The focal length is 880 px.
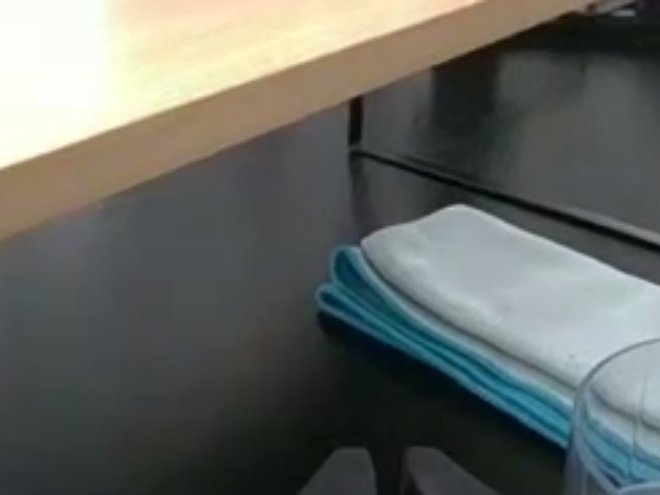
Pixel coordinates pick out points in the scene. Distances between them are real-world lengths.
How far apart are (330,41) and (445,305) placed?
169 mm

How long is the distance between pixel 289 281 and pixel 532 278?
4.19 inches

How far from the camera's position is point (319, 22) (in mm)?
209

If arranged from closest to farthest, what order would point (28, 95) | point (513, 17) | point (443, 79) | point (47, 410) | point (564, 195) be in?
1. point (28, 95)
2. point (513, 17)
3. point (47, 410)
4. point (564, 195)
5. point (443, 79)

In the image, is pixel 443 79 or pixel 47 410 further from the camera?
pixel 443 79

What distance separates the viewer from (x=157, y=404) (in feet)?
1.044

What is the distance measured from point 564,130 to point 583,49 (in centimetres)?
17.4

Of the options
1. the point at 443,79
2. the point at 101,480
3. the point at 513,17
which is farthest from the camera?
the point at 443,79

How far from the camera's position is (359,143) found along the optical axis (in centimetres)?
53.2

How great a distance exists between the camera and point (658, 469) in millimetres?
264

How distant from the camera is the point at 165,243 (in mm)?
431

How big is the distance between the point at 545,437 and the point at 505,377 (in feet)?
0.086

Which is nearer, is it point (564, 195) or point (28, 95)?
point (28, 95)

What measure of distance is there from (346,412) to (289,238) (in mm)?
140

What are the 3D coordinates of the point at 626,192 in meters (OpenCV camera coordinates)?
(0.155, -0.028, 0.466)

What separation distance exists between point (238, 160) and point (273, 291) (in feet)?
0.505

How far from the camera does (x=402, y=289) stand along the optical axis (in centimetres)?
35.8

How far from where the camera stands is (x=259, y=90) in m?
0.177

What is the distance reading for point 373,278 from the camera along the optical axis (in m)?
0.358

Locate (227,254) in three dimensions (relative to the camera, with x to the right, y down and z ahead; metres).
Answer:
(-0.049, 0.004, 0.420)

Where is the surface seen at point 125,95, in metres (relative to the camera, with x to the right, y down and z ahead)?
(-0.039, -0.029, 0.168)

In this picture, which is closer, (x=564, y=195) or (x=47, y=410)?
(x=47, y=410)

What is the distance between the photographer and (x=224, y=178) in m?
0.498
